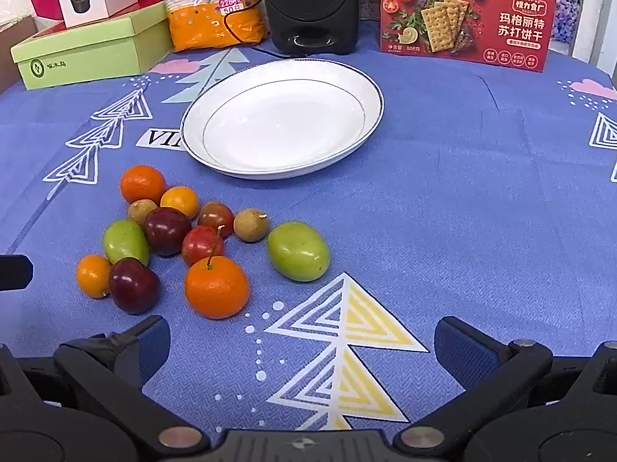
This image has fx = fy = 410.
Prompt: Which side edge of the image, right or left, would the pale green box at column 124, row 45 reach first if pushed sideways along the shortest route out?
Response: left

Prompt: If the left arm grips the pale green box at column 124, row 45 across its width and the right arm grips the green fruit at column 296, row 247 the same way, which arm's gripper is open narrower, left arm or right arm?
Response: right arm

